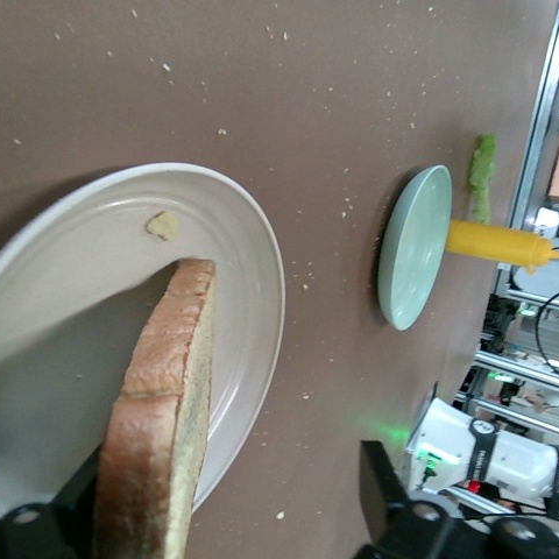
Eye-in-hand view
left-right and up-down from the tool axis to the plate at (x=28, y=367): Left: 8.4 cm, then up: 2.9 cm.
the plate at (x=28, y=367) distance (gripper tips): 9.0 cm.
